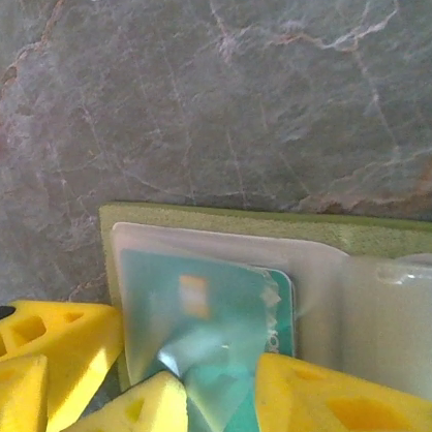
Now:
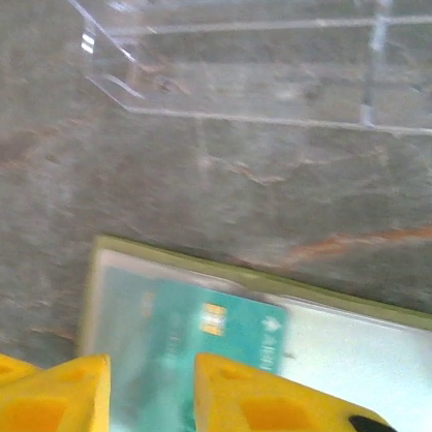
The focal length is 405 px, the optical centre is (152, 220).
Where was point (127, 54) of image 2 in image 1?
out of view
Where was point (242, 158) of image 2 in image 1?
[292, 13]
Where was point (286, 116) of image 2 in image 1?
out of view
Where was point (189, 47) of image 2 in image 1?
out of view
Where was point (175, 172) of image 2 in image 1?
[183, 76]
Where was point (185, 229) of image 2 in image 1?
[220, 168]
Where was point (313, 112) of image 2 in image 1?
out of view
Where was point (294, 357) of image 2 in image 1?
out of view
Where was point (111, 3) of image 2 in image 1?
out of view
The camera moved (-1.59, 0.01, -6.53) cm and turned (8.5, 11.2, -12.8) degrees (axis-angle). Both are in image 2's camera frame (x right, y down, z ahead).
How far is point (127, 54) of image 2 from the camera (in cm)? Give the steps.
In image 1: out of view, so can't triangulate
Estimated depth ≈ 18.2 cm
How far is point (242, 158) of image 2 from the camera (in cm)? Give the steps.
In image 1: (292, 13)
Lens distortion: small
Without the rotation = (292, 13) rotated by (-8.5, -11.2, 12.8) degrees = (234, 115)
Disparity in y = 115 − 158 = -43 px
Pixels from centre = 115 − 220 = -105 px
Depth = (focal length × move down − pixels from centre × move ahead) / disparity = (405 × 0.01 − (-105) × (-6.53)) / (-43) = (4.05 − 685.65) / (-43) = -681.6 / (-43) = 15.9 cm
